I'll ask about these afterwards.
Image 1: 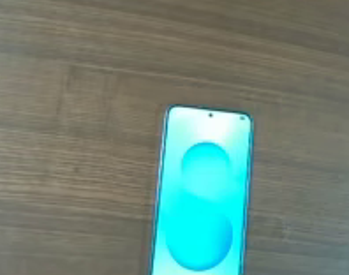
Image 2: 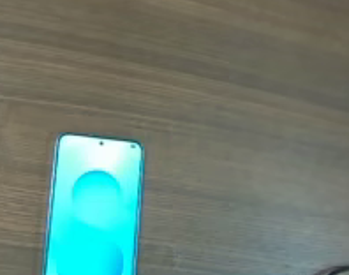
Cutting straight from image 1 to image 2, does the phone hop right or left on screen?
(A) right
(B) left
(B)
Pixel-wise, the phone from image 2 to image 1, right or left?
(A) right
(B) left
(A)
